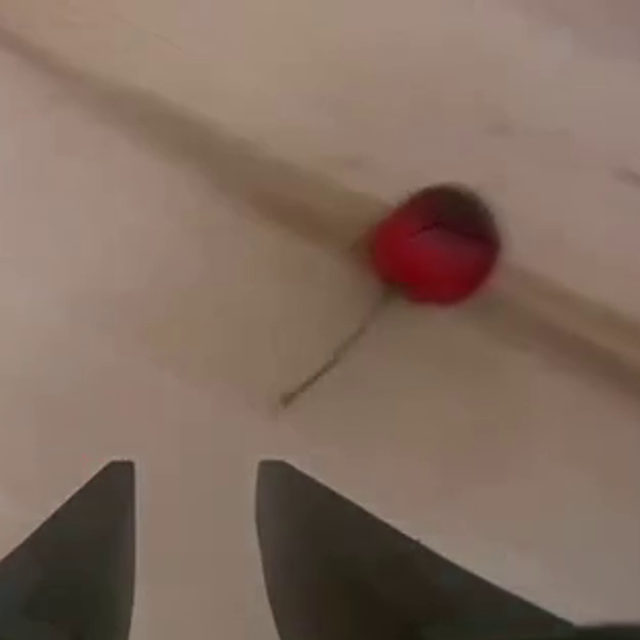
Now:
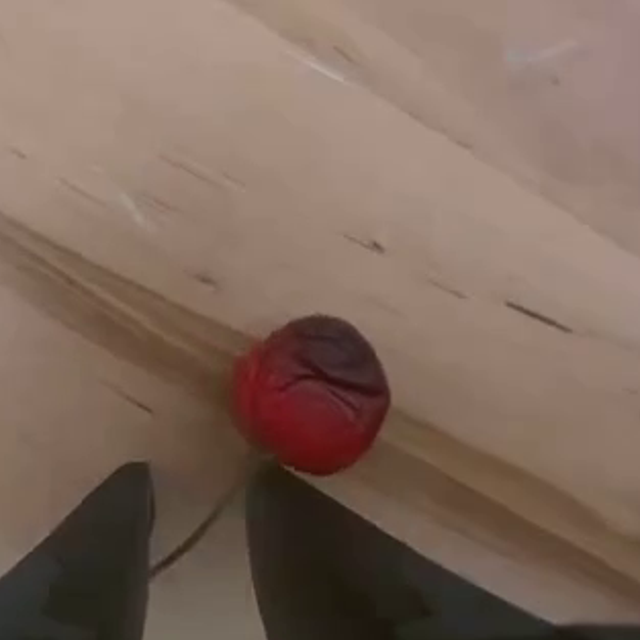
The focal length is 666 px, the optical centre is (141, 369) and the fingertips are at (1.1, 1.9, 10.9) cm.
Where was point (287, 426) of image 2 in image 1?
[411, 266]
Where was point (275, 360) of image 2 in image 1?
[404, 219]
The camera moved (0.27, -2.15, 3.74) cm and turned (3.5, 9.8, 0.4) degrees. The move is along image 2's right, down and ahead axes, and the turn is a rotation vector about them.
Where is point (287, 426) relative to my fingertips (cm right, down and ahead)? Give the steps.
In image 1: (411, 266)
Lens distortion: small
Corrected for the turn = (411, 266) rotated by (-3.5, -9.8, -0.4) degrees = (284, 310)
Disparity in y = 310 - 426 = -116 px
Pixels from centre = 310 - 369 = -59 px
Depth = (focal length × move down - pixels from centre × move ahead) / disparity = (666 × (-2.15) - (-59) × 3.74) / (-116) = (-1431.9 - (-220.66)) / (-116) = -1211.24 / (-116) = 10.4 cm
Right of the camera = (x - centre x) × depth / focal length = (287 - 141) × 10.4 / 666 = 2.3 cm
Down from the camera = (y - centre y) × depth / focal length = (426 - 369) × 10.4 / 666 = 0.9 cm
From the fingertips = (right, down, depth) - fingertips = (2.3, 0.9, 10.4) - (1.1, 1.9, 10.9) = (1.2, -1.0, -0.5) cm
Between the fingers? maybe
